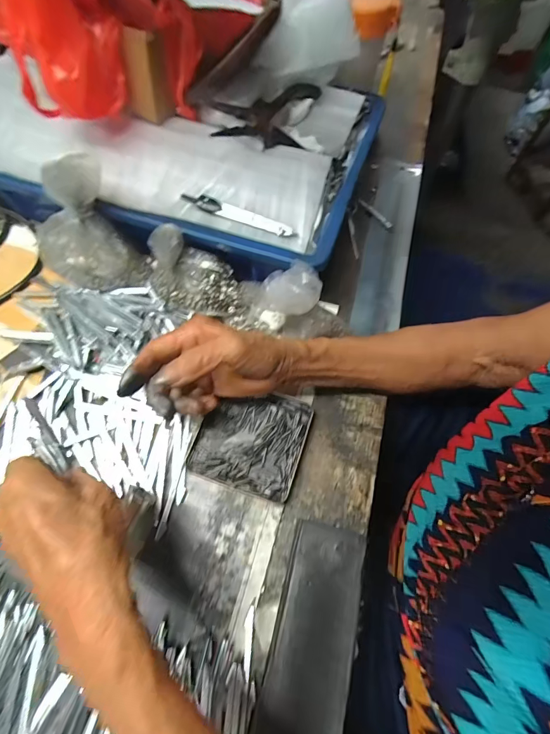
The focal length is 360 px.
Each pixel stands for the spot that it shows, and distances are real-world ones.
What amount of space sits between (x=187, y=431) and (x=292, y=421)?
0.319 ft

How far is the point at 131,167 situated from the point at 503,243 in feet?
4.416

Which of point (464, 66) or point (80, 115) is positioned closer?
point (80, 115)

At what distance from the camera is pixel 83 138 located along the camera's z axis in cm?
36.0

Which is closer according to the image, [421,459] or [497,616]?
[497,616]

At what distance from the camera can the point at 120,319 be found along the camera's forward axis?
0.368 m

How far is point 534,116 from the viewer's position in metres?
1.445

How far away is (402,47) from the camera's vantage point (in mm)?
640

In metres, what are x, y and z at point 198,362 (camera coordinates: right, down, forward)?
(-0.055, -0.003, 0.256)

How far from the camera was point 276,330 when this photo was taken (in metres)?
0.348

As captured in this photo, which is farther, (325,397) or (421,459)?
(421,459)

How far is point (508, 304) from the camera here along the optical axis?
3.614ft

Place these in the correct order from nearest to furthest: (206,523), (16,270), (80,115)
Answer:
(206,523) < (80,115) < (16,270)

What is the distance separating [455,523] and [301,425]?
0.146 m

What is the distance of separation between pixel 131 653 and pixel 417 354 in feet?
0.943

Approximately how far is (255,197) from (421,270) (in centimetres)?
99.2

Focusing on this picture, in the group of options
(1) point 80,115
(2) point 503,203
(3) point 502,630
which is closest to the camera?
(3) point 502,630

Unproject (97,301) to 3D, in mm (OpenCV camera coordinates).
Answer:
(-188, -69, 382)

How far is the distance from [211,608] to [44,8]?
0.486m

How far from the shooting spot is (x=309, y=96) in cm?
39.1

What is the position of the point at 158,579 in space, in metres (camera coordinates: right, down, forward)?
(-0.094, 0.171, 0.290)

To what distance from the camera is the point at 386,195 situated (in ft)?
1.561

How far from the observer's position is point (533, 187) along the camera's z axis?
1.350m
